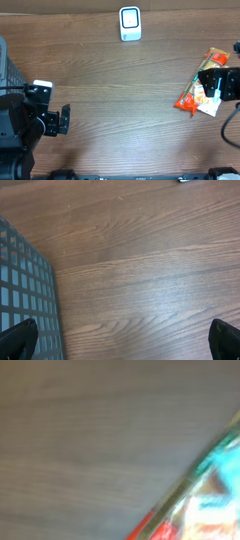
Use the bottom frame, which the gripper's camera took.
- depth of point <141, 448>
In centimeters, please. No need to be exact.
- 48 cm.
- depth of point <162, 422>
In centimeters, please. No need to be exact.
- 49 cm.
- depth of point <191, 479>
In centimeters, please. No need to be exact.
- 42 cm.
- depth of point <41, 401>
In centimeters, please. No need to be exact.
- 52 cm.
- depth of point <100, 509>
In centimeters, please. No need to be exact.
- 46 cm.
- depth of point <19, 493>
In centimeters, please. No need to be exact.
- 48 cm.
- Now find how far point <141, 448> is from point <191, 479>. In centimeters, please. No need to be exact.
- 8 cm.
- Say the depth of point <142, 529>. In centimeters, please. No need to be exact.
- 42 cm.
